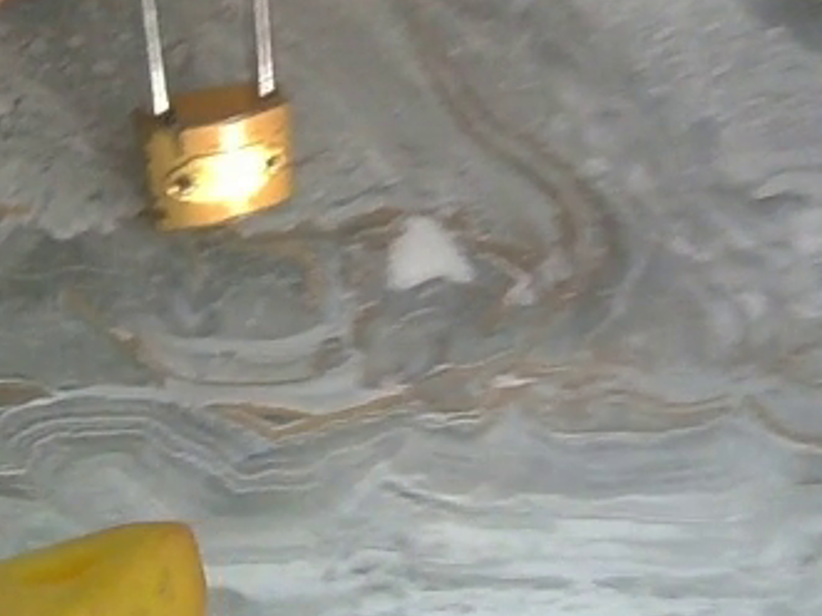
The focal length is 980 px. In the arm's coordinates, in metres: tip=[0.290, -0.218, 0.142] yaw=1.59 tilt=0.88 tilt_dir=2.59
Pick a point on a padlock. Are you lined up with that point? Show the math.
Padlock: pixel (214, 142)
Where the gripper would land if lowered straight down: (205, 507)
Gap right in the picture ≈ -0.011 m
Gap up in the picture ≈ 0.070 m
Picture right, in the arm's axes = (cos(yaw), sin(yaw)) = (cos(1.59), sin(1.59)) = (-0.019, 1.000)
Picture up, in the arm's axes = (-sin(yaw), cos(yaw)) = (-1.000, -0.019)
Move = gap right × picture right + gap up × picture up = -0.011 × (-0.019, 1.000) + 0.070 × (-1.000, -0.019) = (-0.070, -0.012) m
Goal = tip + move = (0.290, -0.218) + (-0.070, -0.012) = (0.220, -0.230) m
Distance to move = √((-0.070)² + (-0.012)²) = 0.071 m
Lined up (within 0.02 m)? 0.071 ≥ 0.02, so no
